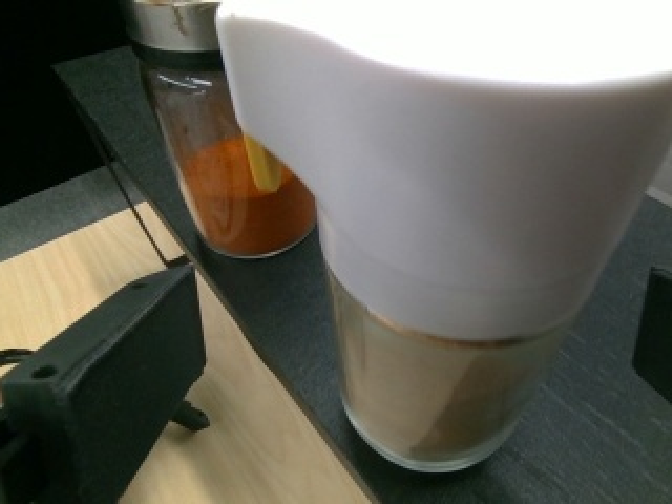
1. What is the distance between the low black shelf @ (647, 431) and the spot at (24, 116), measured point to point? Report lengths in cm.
148.9 cm
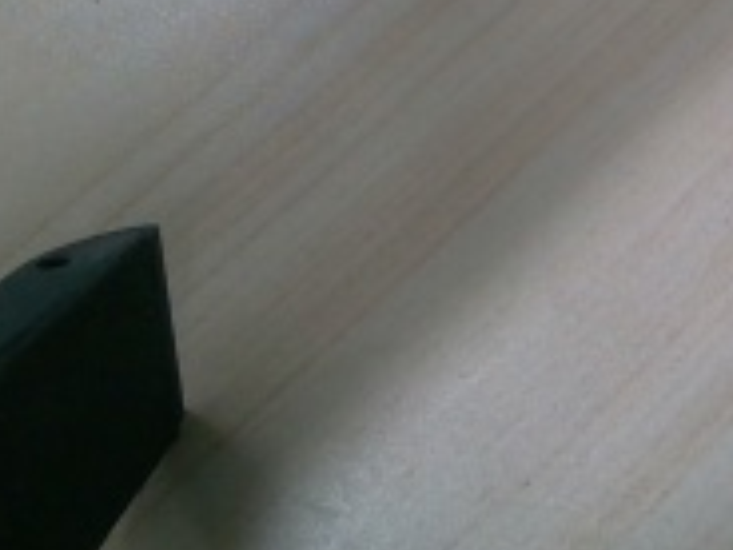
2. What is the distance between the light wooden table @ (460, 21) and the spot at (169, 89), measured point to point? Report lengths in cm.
5.7 cm
